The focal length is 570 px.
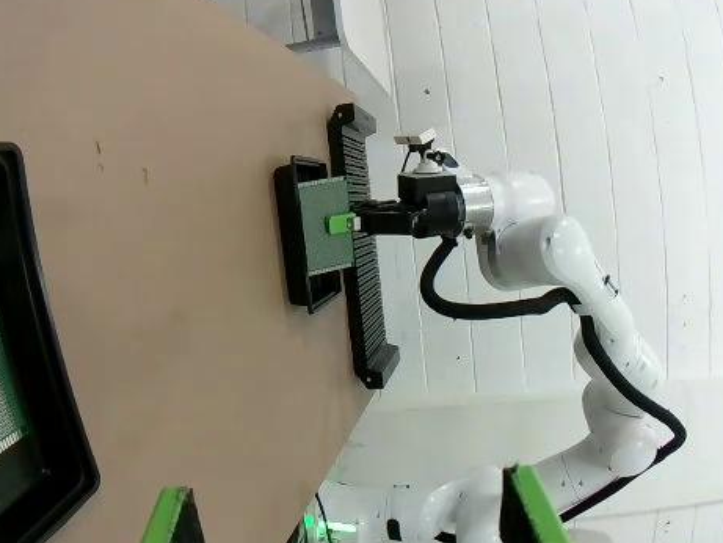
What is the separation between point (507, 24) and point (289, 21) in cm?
85.0

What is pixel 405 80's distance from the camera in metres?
2.038

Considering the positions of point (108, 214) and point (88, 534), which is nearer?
point (88, 534)

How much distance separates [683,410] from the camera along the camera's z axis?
1.884m

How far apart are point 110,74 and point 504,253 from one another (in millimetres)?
558

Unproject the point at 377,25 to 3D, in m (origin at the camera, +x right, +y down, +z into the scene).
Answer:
(0.043, -0.692, 1.499)

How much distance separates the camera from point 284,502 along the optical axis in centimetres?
58.6

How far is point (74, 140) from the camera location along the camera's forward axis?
320 mm

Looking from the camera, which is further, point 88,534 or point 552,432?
point 552,432

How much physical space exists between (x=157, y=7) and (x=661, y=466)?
223.5cm

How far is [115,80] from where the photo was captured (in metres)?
0.361

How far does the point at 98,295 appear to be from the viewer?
1.098 ft

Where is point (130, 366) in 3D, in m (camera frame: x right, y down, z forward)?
(-0.157, 0.063, 0.360)

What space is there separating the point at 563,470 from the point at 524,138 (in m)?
1.397

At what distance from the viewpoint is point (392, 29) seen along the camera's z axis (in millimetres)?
2024

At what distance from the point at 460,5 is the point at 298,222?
168.0 cm

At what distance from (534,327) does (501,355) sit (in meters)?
0.163

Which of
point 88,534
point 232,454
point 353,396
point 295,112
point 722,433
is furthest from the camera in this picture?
point 722,433

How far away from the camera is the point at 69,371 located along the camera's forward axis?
0.299 m

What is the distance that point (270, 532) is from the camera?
0.545 metres

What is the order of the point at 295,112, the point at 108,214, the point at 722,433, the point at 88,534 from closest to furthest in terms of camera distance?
1. the point at 88,534
2. the point at 108,214
3. the point at 295,112
4. the point at 722,433

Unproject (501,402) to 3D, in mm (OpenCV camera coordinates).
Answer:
(527, 490, 2054)

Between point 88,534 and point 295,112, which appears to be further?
point 295,112
